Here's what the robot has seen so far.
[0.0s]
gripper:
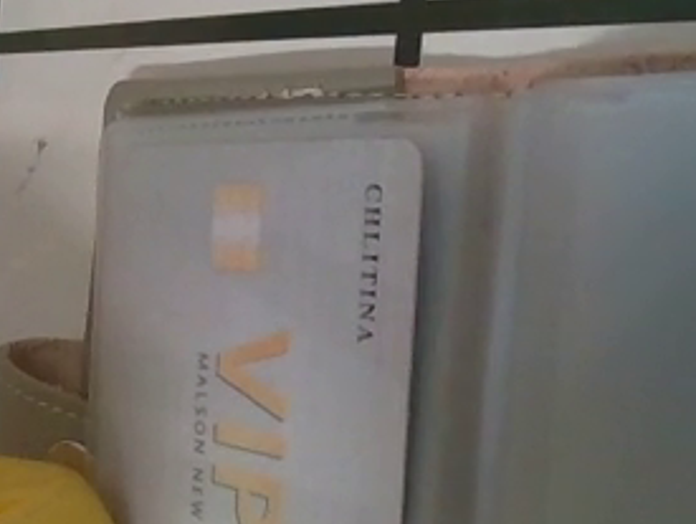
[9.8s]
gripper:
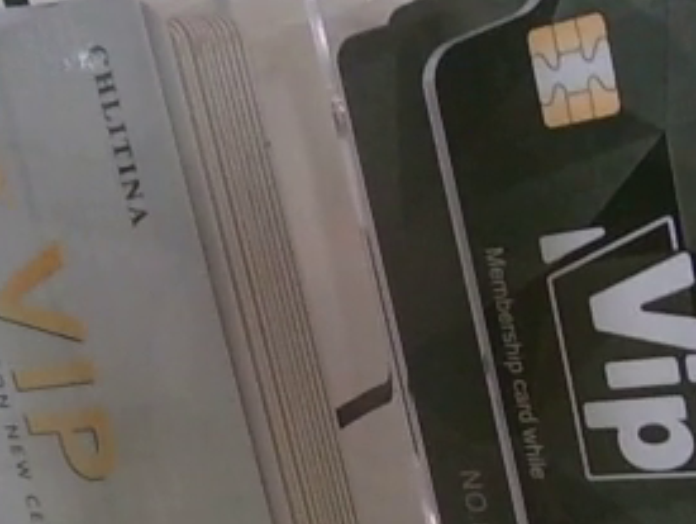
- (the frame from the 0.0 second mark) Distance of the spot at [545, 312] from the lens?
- Approx. 0.100 m.
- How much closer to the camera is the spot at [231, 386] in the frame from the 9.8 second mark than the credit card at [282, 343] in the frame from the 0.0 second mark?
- 0.029 m.
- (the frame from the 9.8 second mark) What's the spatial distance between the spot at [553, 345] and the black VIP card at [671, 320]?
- Approx. 0.012 m.
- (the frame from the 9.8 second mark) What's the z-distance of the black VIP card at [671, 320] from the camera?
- Approx. 0.094 m.
